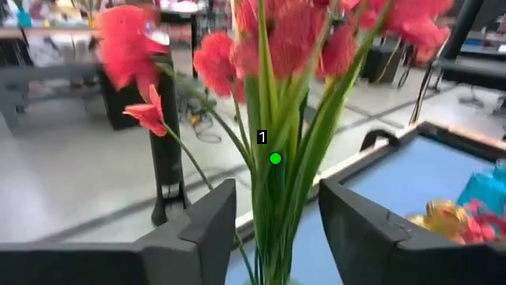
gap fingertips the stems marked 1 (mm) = 13
